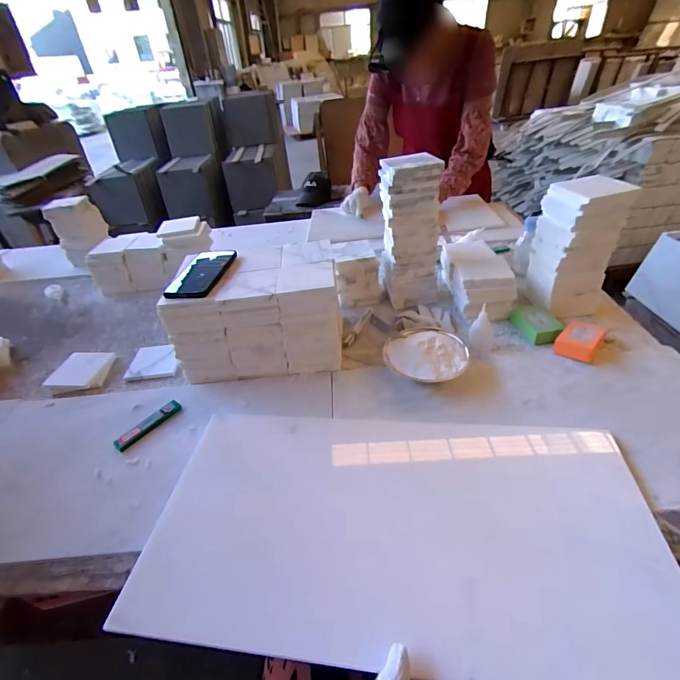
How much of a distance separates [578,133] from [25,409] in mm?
2623

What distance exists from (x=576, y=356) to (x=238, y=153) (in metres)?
2.569

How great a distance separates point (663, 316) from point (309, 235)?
5.633 ft

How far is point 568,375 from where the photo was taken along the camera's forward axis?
0.655 meters

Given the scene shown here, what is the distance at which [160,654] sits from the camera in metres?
1.094

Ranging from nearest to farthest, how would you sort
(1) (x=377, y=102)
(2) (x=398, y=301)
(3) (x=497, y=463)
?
(3) (x=497, y=463) → (2) (x=398, y=301) → (1) (x=377, y=102)

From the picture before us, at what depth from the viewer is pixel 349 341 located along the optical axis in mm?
805

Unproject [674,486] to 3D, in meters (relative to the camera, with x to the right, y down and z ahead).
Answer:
(0.428, 0.187, 0.489)

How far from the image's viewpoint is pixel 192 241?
101.0 cm

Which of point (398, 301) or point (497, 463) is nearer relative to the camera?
point (497, 463)

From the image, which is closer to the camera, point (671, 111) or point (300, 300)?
point (300, 300)

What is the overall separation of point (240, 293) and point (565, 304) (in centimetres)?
64.2

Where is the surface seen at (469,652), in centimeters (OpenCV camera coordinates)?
(13.1, 31.7, 38.7)

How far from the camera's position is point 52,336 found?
0.961 m

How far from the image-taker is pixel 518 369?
677 millimetres

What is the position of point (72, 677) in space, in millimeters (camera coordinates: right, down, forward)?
(-710, 895, 1015)

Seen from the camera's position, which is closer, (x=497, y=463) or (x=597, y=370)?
(x=497, y=463)

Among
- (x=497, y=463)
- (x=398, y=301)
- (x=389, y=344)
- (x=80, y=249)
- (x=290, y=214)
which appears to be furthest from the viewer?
(x=290, y=214)

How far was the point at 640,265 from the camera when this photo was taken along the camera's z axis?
1894mm

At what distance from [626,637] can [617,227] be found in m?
0.641

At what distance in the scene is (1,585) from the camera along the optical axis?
48.3cm

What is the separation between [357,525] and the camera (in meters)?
0.494

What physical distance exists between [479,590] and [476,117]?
4.199 ft
